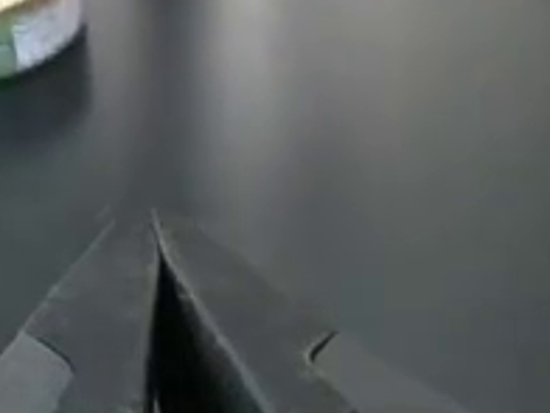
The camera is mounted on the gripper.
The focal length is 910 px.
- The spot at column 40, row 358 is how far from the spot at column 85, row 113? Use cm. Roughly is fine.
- 27 centimetres
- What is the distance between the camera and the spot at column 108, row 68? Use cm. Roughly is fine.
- 35 centimetres
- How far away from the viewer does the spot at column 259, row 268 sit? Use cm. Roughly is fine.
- 28 centimetres
